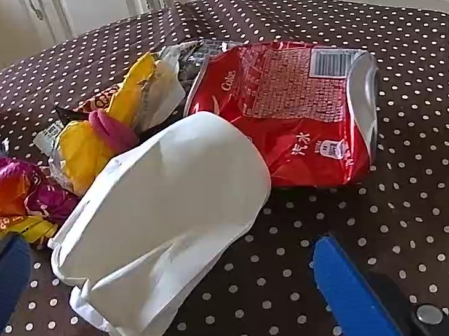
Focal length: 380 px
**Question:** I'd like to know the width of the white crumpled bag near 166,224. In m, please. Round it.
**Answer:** 0.05 m.

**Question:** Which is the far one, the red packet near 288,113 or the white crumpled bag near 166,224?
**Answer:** The red packet.

